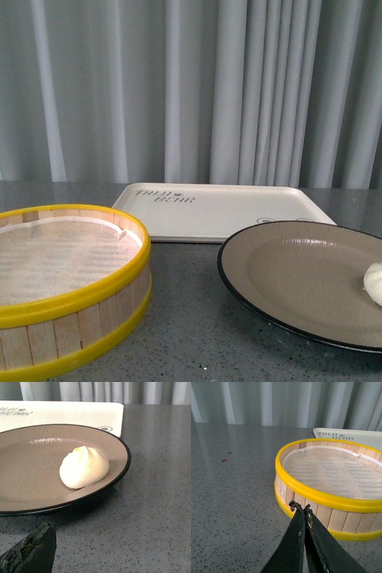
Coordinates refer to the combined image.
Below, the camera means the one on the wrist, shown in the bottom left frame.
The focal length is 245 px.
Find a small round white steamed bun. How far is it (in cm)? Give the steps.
Pixel: (84, 466)
Endpoints: (59, 477), (105, 456)
Apparent size = sqrt((105 - 59)**2 + (477 - 456)**2) = 51 px
Physical size ~ 5.7 cm
Distance from the camera = focal length * physical size / apparent size = 245 * 5.7 / 51 = 27.4 cm
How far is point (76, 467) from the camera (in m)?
0.260
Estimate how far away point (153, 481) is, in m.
0.348
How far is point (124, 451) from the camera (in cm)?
31.8
